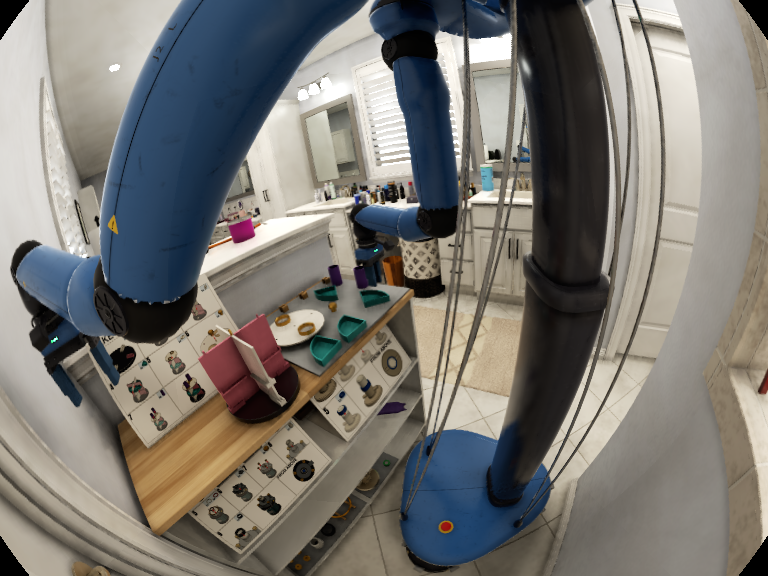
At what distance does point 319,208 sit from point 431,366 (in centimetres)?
196.6

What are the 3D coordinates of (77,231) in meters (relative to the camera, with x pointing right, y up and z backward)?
(-2.457, 0.453, -1.172)

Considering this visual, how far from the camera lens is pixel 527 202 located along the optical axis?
5.380 feet

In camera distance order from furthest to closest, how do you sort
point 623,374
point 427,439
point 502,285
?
point 502,285, point 623,374, point 427,439

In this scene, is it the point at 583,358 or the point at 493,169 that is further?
the point at 493,169

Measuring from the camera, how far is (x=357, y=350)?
0.725 meters

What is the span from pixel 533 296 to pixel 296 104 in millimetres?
3703

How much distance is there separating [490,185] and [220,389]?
2.337 metres

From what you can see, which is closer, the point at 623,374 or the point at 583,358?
the point at 583,358

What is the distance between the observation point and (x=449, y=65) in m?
1.845

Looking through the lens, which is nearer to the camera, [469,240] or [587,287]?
[587,287]

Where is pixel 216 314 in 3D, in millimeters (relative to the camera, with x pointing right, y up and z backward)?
(-469, -74, -671)

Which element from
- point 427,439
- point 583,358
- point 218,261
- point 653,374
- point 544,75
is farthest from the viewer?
point 427,439

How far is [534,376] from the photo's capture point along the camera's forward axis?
15.98 inches

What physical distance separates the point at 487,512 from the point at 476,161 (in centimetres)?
248.4

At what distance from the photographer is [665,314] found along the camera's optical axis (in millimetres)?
1069

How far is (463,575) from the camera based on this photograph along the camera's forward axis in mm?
593

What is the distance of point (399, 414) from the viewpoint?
43.33 inches

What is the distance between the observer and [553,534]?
0.632 metres

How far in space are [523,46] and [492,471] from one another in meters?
1.028

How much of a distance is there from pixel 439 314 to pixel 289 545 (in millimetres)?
1928

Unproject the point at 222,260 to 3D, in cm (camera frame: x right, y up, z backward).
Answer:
(-53.7, 9.1, -80.5)

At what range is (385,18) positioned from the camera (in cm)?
33.6
